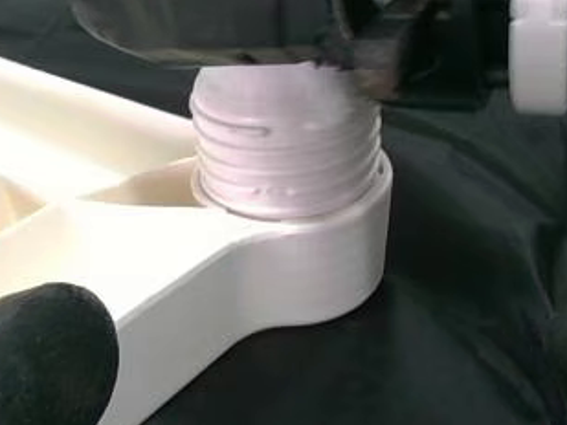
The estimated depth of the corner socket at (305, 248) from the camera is 19.0 centimeters.
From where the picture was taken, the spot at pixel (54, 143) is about 25.6 centimeters away.
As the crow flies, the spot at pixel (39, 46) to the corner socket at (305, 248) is 21.9 centimeters.
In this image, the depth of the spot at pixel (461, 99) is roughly 15.4 centimeters.
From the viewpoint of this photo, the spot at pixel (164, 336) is 16.8 centimeters away.
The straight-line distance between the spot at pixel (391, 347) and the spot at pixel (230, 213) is 5.5 centimeters.
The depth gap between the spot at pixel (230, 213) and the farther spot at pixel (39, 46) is 16.2 centimeters.
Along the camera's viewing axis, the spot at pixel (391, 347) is 19.4 centimeters out.
